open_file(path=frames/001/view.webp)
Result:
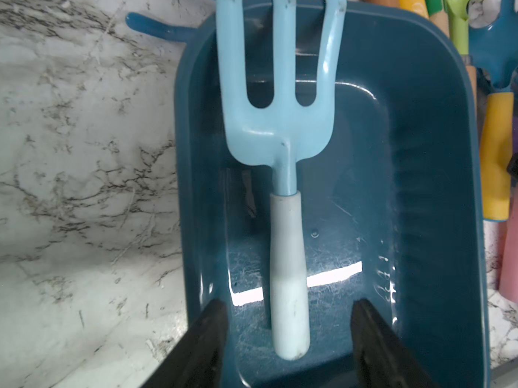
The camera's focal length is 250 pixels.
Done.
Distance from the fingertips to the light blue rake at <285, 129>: 7cm.
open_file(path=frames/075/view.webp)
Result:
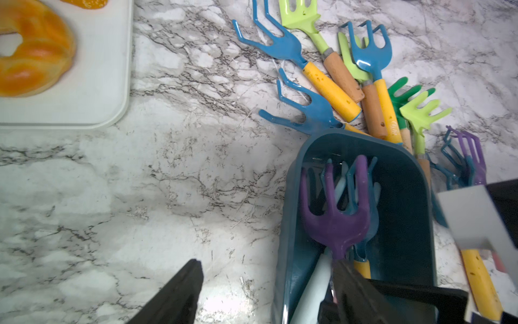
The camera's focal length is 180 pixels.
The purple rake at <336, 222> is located 14cm from the end effector's fingertips.
